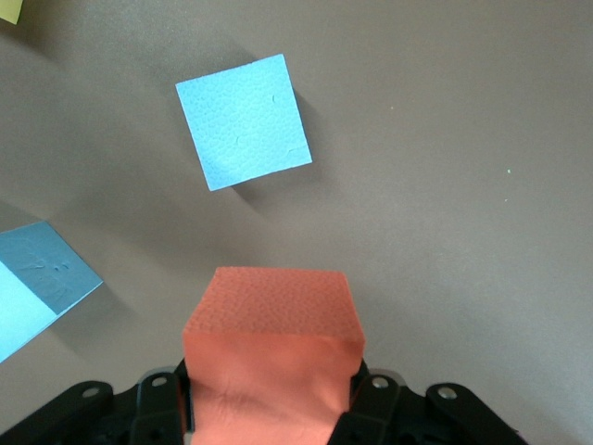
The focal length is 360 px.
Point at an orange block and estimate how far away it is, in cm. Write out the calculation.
Location: (274, 337)
Edge pixels: (185, 356), (361, 356)
Apparent size = 361 - 185 = 176 px
Actual size ≈ 5.9 cm
Depth = focal length * actual size / apparent size = 360 * 5.9 / 176 = 12.1 cm
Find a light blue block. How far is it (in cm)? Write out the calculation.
Location: (242, 110)
Edge pixels: (229, 69), (259, 175)
Apparent size = sqrt((259 - 229)^2 + (175 - 69)^2) = 110 px
Actual size ≈ 5.7 cm
Depth = focal length * actual size / apparent size = 360 * 5.7 / 110 = 18.7 cm
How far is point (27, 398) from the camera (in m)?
0.287
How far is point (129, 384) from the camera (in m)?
0.289
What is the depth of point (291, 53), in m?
0.243
